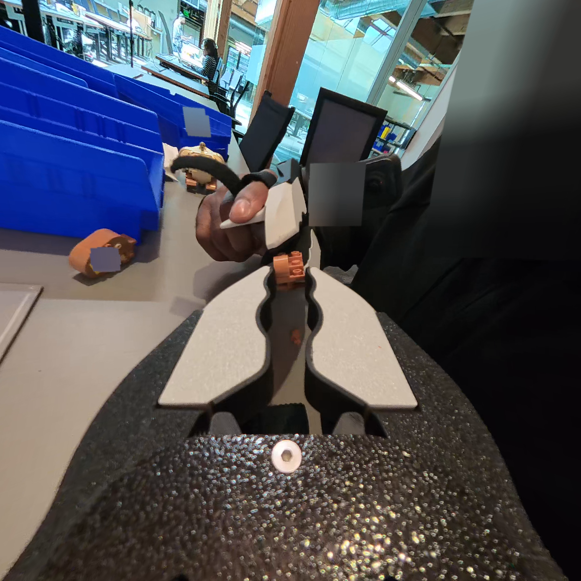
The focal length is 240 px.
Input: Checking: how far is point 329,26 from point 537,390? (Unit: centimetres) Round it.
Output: 544
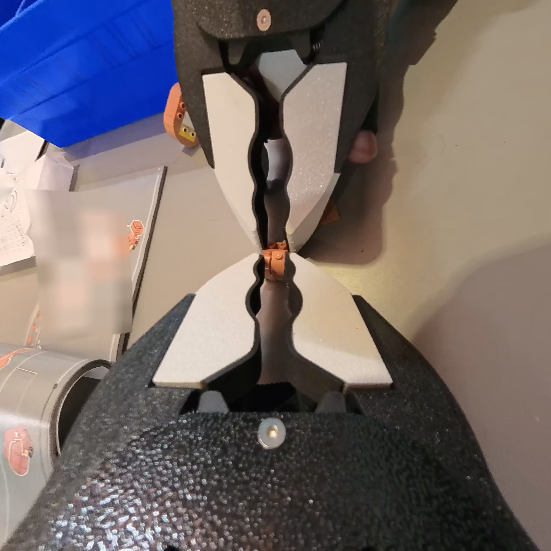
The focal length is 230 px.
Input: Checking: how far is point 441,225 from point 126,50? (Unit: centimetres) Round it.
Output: 28
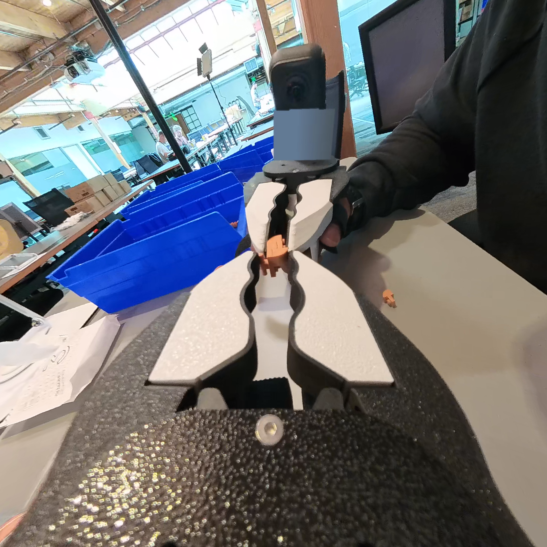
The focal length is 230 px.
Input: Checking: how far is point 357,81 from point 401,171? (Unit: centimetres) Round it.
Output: 487
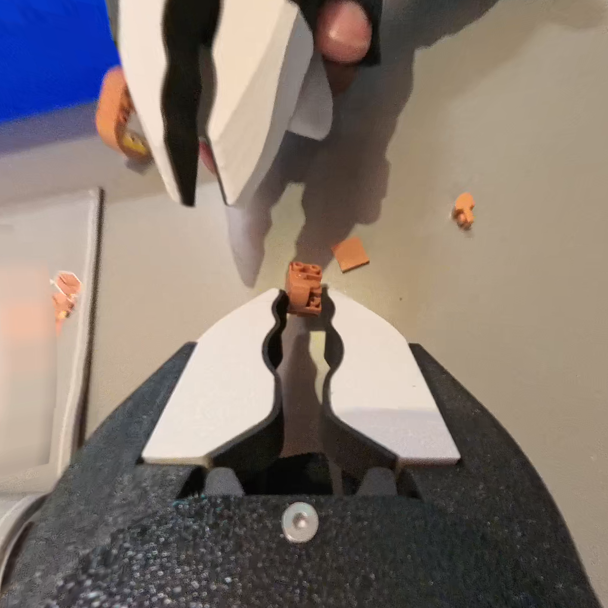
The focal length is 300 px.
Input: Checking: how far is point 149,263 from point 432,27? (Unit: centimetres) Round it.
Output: 23
